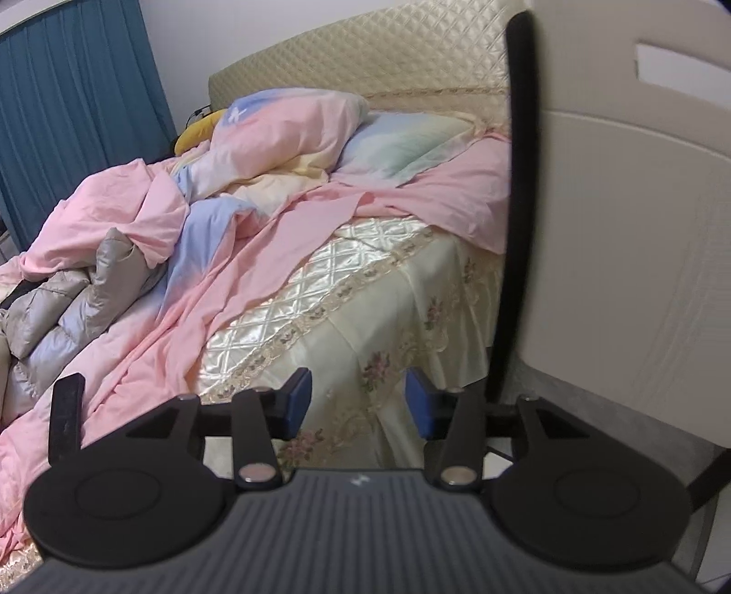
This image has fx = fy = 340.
How far does the bed at (x=273, y=228) lie from the point of view of this shot?
=> 69.6 centimeters
How much extra depth does the point at (x=235, y=83) have over the point at (x=165, y=311)?
=> 102.7 centimeters
Of the point at (x=342, y=436) and the point at (x=216, y=109), which has the smaller depth?
=> The point at (x=342, y=436)
What is the depth value of the point at (x=622, y=257)?
=> 19.5 centimeters
Is the point at (x=590, y=52) at a shallower depth than the point at (x=529, y=124)? Return a boolean.
=> True
If you measured straight from the bed at (x=273, y=228) to the point at (x=342, y=436) with a ruler, what would you get?
=> 44.7 centimeters
